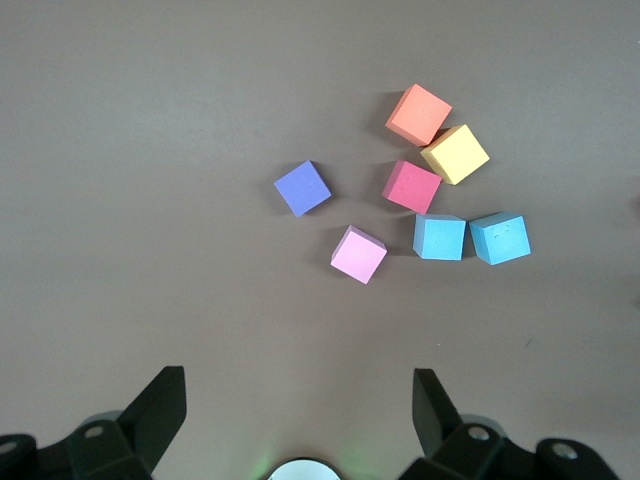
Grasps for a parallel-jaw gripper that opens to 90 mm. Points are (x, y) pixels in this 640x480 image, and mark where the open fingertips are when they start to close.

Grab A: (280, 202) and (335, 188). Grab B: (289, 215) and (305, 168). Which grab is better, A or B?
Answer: A

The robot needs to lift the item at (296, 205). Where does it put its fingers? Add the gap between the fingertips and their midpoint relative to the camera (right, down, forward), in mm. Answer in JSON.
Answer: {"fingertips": [[282, 202], [326, 172]], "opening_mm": 81, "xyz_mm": [-29, -86, 590]}

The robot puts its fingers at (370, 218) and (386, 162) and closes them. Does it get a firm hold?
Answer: No

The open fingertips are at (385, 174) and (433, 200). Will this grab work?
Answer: Yes

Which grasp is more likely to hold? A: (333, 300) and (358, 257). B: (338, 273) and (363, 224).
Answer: B

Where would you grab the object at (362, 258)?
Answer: [[341, 273], [375, 232]]

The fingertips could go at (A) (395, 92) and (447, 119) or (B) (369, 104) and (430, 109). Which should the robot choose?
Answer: A

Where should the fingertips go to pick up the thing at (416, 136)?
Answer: [[396, 142], [434, 90]]

